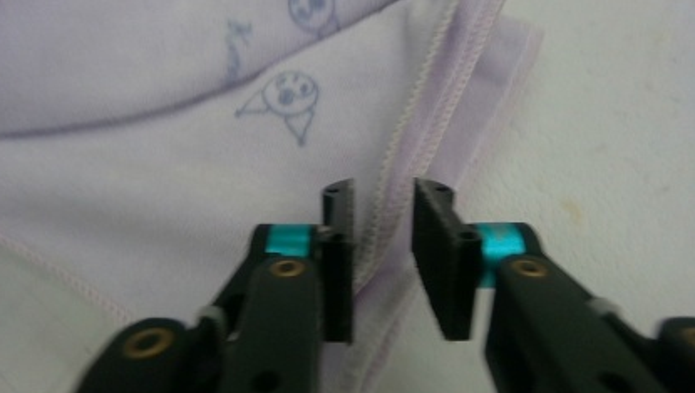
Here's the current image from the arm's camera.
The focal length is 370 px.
Pixel (76,84) — depth? Answer in a sentence.

The distance from the camera to pixel (76,84) comes out to 16.8 cm.

I need to know: is pixel (664,255) nearer the camera than pixel (257,112) is?

yes

How far does pixel (468,121) lie from the point of view of this shot? Answer in a sentence.

In this image, the depth of pixel (468,121) is roughly 15.8 cm.

Depth reading at pixel (133,117)? Answer in a sentence.

Seen from the camera, pixel (133,117) lies at a depth of 16.9 cm.

